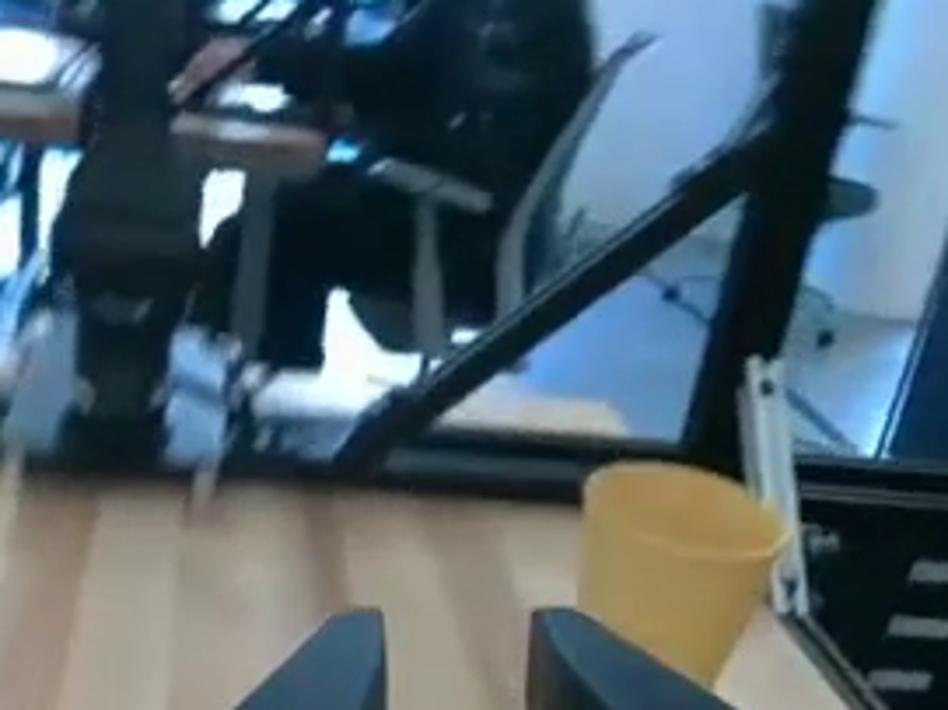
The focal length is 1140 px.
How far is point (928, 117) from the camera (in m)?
3.534
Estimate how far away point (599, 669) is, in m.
0.090
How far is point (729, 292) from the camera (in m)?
0.650
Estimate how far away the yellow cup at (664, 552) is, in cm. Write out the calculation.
Physical size ≈ 7.7 cm
Edges: (585, 506), (757, 607)
Size in the image = √((757 − 585)² + (607 − 506)²) = 199 px
Distance = focal length × physical size ÷ size in the image = 1140 × 7.7 ÷ 199 = 44.1 cm
